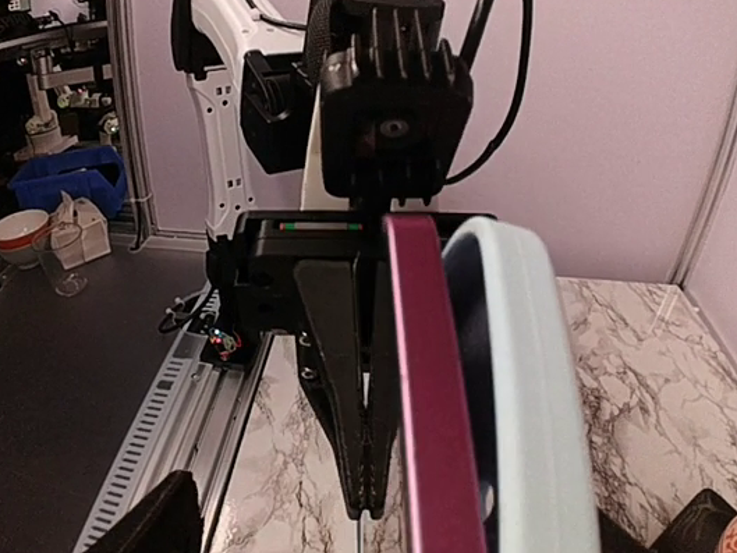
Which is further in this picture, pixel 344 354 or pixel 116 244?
pixel 116 244

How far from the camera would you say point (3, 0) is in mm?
2491

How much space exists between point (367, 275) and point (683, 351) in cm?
68.8

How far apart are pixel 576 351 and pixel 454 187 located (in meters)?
0.325

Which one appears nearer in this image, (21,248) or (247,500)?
(247,500)

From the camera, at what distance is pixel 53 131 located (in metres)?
1.102

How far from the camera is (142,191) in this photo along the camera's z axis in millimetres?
779

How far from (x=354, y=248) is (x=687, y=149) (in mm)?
816

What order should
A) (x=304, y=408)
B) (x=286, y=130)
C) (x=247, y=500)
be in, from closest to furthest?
(x=286, y=130)
(x=247, y=500)
(x=304, y=408)

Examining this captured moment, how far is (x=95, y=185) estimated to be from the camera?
2.694 ft

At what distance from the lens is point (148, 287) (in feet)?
2.280

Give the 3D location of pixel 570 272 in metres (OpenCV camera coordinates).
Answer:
(0.378, -0.005, 0.846)

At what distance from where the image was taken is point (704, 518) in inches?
15.15

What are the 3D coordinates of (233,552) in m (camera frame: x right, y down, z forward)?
(-0.121, 0.252, 0.377)

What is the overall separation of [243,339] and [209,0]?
1.317 ft

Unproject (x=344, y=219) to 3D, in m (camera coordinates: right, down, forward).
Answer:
(-0.009, -0.021, 0.172)

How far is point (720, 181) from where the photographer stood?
70.0 centimetres

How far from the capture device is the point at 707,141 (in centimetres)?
69.0

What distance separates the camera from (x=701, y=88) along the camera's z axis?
642 mm

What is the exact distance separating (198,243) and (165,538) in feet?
2.587

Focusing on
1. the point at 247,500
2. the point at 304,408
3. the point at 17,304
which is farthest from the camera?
the point at 17,304

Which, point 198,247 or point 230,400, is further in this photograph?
point 198,247

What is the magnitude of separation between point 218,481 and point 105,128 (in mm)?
1002
